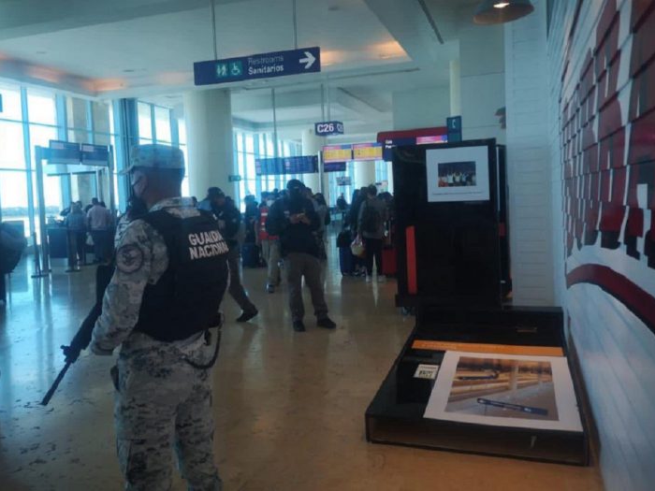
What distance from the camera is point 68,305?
26.8 ft

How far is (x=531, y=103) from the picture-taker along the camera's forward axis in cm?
549

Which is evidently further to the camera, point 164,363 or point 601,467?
point 601,467

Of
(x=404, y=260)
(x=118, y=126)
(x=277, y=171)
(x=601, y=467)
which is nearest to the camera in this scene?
(x=601, y=467)

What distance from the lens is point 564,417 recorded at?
2.90 metres

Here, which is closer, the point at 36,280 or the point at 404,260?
the point at 404,260

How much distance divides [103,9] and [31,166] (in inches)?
392

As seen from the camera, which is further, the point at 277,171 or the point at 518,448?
the point at 277,171

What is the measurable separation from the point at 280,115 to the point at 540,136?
1808cm

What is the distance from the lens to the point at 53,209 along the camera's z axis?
687 inches

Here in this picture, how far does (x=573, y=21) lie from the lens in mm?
2930

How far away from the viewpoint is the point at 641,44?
1312 millimetres

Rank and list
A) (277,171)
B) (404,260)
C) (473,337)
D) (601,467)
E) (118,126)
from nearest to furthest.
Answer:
(601,467) → (473,337) → (404,260) → (118,126) → (277,171)

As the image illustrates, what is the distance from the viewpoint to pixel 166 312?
2018mm

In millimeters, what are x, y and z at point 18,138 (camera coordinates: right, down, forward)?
(-8449, -2915, 15889)

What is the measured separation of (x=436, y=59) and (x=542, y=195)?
799 cm

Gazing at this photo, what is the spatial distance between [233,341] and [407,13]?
5.69 metres

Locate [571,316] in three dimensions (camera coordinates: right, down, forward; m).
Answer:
(1.51, 0.44, 3.60)

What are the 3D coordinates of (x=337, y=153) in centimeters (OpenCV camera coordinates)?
(39, -368, 2330)

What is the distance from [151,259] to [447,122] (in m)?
10.8

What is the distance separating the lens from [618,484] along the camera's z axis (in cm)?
205

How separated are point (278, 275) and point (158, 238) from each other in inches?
263

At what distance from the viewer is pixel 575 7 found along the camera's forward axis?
2801 mm
